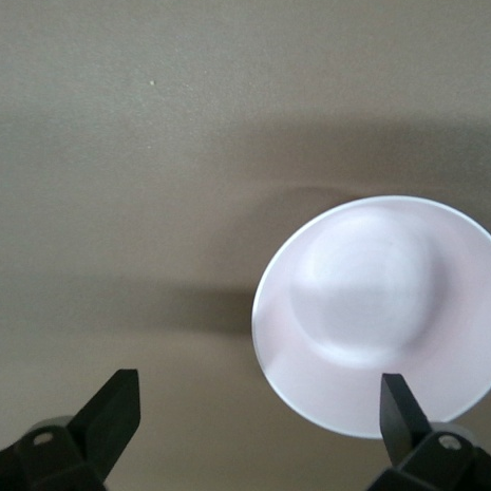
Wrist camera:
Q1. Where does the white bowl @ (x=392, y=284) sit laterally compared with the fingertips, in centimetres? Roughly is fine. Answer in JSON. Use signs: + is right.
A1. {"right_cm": 7}

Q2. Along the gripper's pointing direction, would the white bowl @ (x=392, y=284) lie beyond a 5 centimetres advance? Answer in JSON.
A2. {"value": true}

